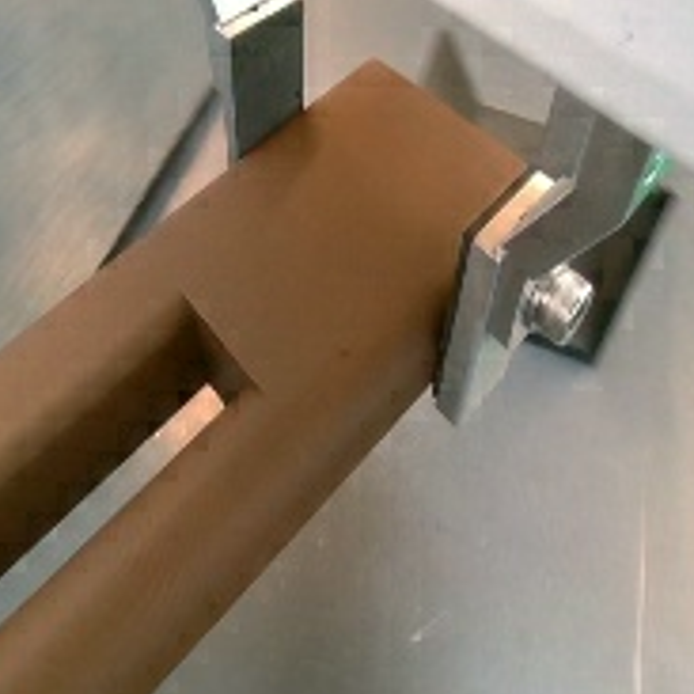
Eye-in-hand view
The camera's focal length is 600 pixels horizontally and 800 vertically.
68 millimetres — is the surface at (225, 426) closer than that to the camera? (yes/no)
No
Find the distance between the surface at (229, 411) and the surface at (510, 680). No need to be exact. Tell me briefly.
140 millimetres or so.
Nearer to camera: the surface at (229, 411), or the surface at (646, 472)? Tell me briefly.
The surface at (229, 411), it seems.
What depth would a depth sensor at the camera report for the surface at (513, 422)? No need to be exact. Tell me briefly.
Close to 257 millimetres.
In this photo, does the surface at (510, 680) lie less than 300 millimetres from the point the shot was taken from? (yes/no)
Yes
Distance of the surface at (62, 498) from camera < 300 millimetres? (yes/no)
Yes
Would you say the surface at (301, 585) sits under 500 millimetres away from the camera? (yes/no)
Yes
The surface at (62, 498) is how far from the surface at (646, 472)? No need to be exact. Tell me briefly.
The distance is about 224 millimetres.
